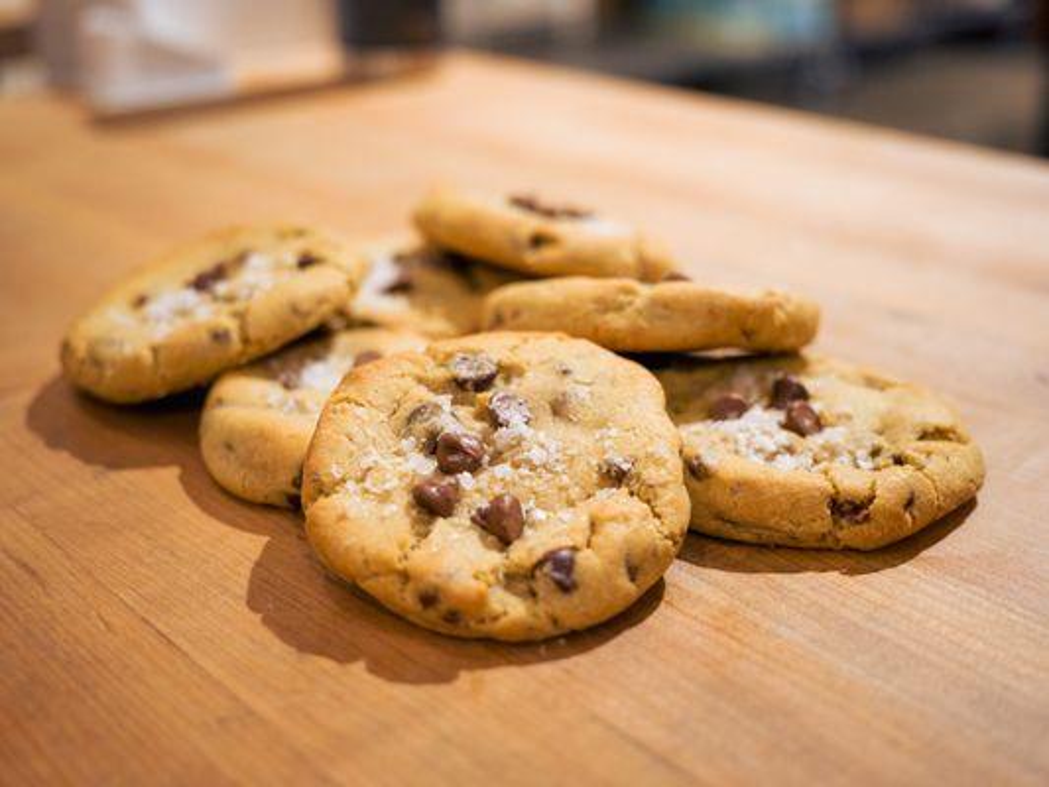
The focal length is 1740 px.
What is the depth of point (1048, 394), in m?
0.471
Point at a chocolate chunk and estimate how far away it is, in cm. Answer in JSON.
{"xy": [548, 207], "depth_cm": 48.9}
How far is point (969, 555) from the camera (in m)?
0.398
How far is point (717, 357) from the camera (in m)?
0.445
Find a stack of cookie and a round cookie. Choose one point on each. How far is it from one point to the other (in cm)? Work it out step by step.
Stack of cookie: pixel (520, 410), depth ~ 39.8 cm
Round cookie: pixel (496, 486), depth ~ 38.3 cm
Gap in the image plane ~ 1.7 cm
Depth gap = 39.8 - 38.3 = 1.5 cm
Distance = sqrt(gap in the image plane**2 + depth gap**2) = sqrt(1.7**2 + 1.5**2) = 2.3 cm
